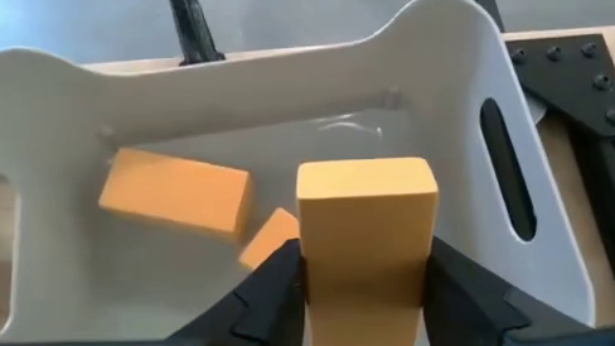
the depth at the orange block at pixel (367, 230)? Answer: Approximately 8.4 centimeters.
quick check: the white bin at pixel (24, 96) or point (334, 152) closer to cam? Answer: It looks like the white bin at pixel (24, 96) is nearer.
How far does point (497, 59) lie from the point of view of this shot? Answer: It's about 15.6 centimeters away.
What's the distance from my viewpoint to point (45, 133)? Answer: Maybe 18.1 centimeters.
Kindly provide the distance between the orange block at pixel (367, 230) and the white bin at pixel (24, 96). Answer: Roughly 15.4 centimeters.
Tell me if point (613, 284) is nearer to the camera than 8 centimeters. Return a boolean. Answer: False
